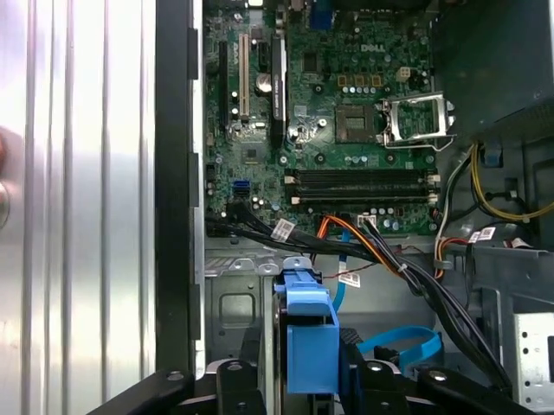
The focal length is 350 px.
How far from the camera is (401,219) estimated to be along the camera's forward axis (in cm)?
36.2

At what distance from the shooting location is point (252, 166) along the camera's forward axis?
358 mm

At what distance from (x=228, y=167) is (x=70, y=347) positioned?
25.4 centimetres

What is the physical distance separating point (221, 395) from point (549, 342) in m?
0.225

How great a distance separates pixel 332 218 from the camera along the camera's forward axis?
0.327 meters

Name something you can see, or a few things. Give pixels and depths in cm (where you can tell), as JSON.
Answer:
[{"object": "green motherboard", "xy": [346, 104], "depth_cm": 36.5}, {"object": "blue flat cable", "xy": [423, 350]}]

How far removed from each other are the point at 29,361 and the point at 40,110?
0.269 m

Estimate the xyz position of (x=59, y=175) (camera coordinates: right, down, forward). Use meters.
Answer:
(-0.234, -0.040, 0.369)

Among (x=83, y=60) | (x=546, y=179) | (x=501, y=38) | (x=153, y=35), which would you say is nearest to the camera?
(x=153, y=35)

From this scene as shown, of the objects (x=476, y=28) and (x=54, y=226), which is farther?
(x=54, y=226)

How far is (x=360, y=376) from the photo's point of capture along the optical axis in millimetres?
105

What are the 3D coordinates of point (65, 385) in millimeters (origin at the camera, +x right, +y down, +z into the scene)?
(-220, 183, 357)

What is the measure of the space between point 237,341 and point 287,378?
0.836ft

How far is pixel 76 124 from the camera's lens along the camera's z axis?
373 mm

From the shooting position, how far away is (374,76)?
1.192 ft

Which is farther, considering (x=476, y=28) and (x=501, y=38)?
(x=476, y=28)

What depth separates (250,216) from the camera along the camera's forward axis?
0.982 feet

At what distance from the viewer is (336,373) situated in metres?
0.123
